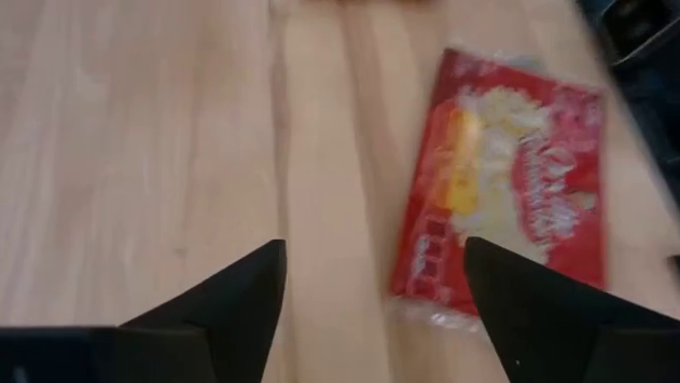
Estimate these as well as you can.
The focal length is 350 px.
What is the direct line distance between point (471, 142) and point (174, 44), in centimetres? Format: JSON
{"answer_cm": 19}
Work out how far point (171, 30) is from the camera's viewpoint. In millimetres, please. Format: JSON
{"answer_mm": 226}
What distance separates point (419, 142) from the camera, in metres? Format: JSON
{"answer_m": 0.21}
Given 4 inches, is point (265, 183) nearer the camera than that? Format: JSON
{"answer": false}
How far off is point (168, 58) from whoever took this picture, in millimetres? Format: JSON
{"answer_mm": 216}
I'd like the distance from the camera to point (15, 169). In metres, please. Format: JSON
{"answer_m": 0.18}
